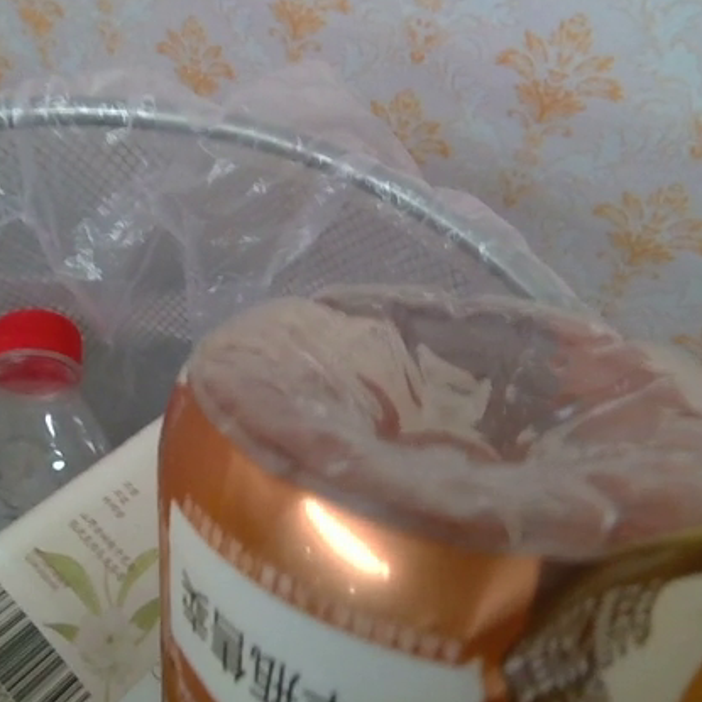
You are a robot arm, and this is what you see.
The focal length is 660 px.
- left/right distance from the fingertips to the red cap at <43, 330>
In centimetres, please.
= left: 8.1
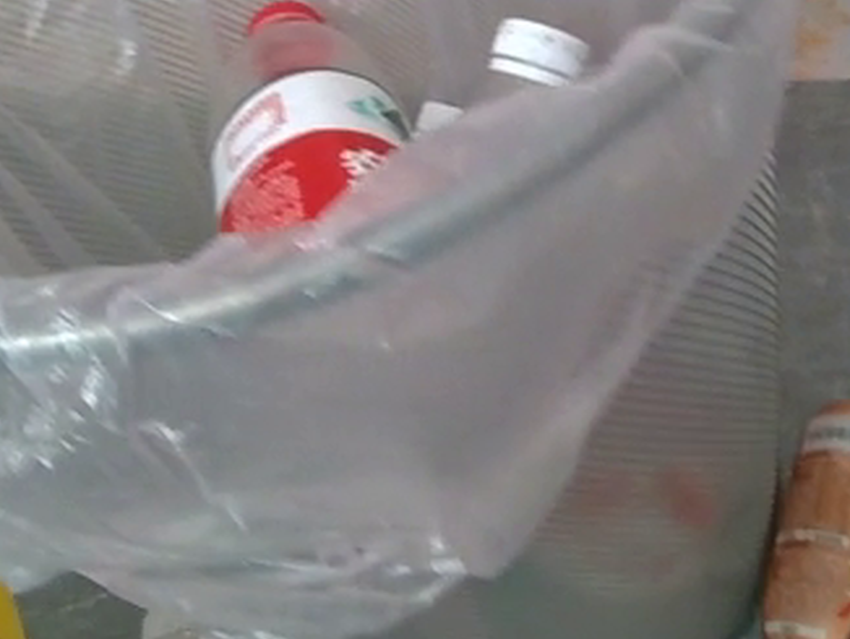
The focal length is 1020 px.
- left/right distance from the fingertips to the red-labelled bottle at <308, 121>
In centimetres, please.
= left: 5.9
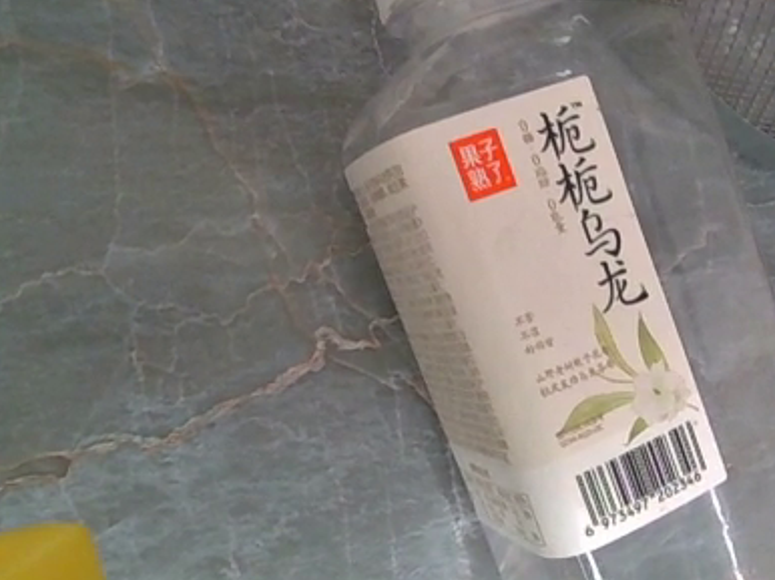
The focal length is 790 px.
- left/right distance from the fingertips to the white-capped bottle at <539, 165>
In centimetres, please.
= right: 0.8
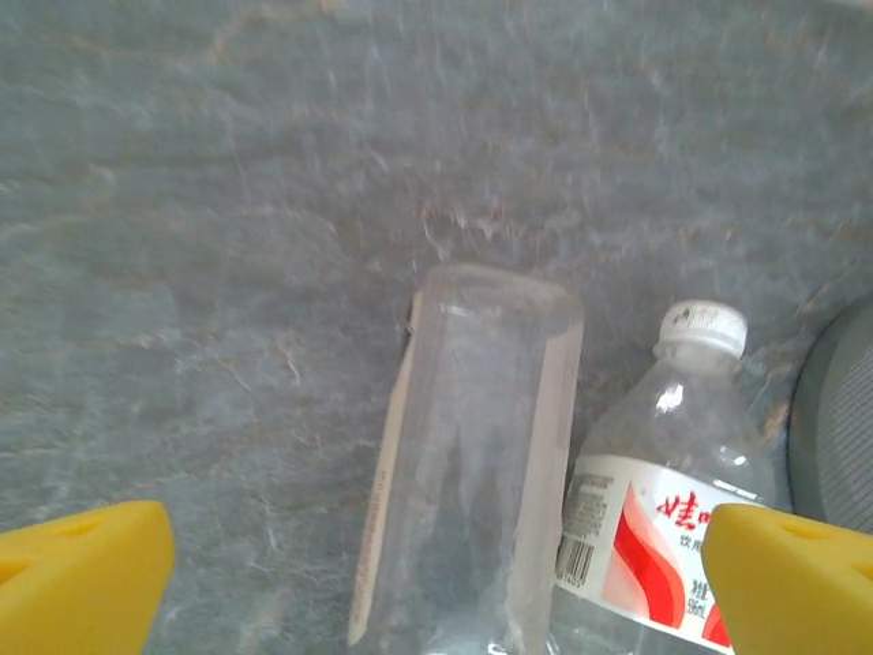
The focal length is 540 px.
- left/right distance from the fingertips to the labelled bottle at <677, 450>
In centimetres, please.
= right: 8.6
